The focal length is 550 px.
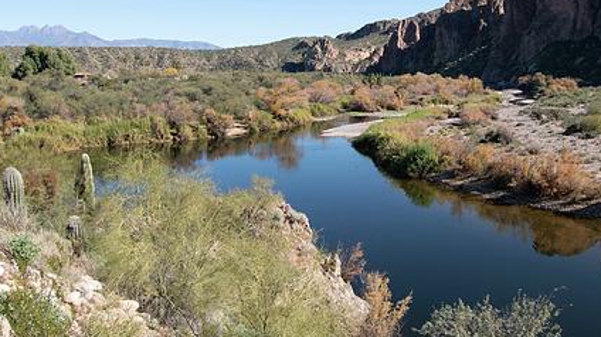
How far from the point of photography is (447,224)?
23.1 m

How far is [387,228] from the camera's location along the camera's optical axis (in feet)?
74.9

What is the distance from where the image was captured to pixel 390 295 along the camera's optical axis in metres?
15.8

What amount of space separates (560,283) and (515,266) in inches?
67.7

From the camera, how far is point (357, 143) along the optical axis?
42536 millimetres

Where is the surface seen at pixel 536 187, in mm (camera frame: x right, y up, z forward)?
(10908, -863, 24778)

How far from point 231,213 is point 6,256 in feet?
23.0

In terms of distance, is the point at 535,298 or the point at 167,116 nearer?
the point at 535,298

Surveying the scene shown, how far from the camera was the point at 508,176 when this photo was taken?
1037 inches

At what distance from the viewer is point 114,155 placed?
1453 inches

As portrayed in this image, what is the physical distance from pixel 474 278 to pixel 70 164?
15.5m

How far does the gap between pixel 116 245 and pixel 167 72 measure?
215 feet

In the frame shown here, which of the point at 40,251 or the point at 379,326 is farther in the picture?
the point at 379,326

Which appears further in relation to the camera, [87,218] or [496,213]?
[496,213]

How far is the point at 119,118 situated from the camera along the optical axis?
1747 inches

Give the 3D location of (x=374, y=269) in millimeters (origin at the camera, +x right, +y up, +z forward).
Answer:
(2530, -3374, 18503)

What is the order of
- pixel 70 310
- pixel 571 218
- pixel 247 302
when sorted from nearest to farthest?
pixel 70 310 → pixel 247 302 → pixel 571 218

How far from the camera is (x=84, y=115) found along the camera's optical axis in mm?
43442

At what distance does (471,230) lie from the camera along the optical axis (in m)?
22.2

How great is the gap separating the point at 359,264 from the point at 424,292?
2.77 meters

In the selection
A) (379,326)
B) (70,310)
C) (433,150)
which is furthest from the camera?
(433,150)

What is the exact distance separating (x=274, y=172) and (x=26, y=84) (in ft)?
88.4

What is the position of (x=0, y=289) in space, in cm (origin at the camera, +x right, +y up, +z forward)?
(-360, -145, 690)
